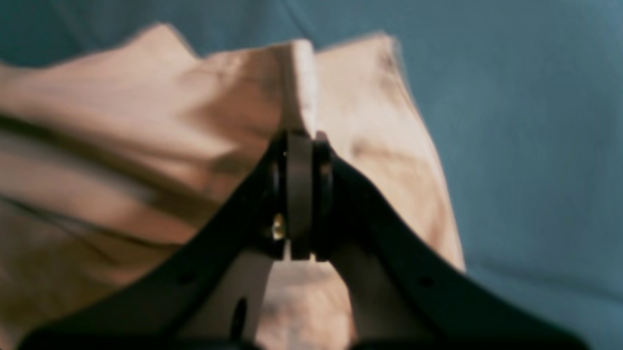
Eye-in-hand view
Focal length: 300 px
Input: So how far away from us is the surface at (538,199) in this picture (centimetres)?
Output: I'd estimate 17.5 centimetres.
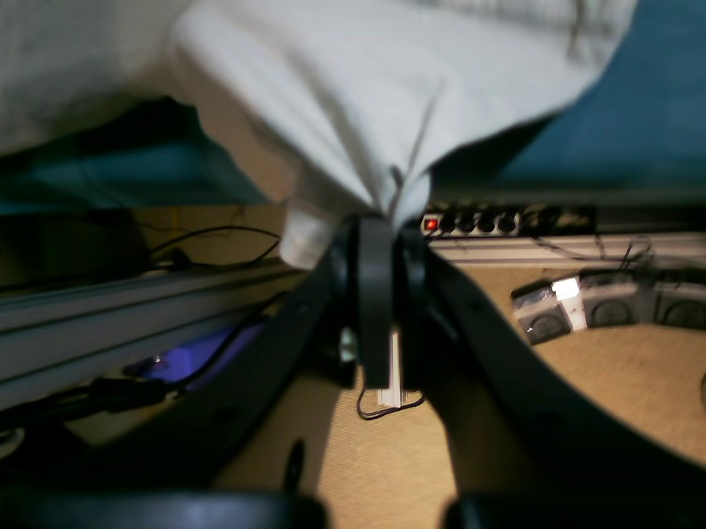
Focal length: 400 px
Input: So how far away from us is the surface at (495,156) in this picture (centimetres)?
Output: I'd estimate 16.7 centimetres.
